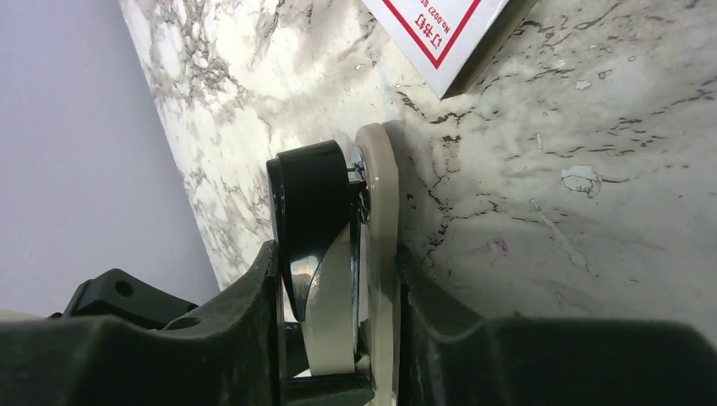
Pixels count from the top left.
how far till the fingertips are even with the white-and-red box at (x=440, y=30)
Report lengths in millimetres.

About 10 mm

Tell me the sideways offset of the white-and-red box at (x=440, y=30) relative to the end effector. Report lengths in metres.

Right: 0.025 m

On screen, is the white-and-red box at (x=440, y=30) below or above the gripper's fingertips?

Above

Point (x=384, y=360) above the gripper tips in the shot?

No

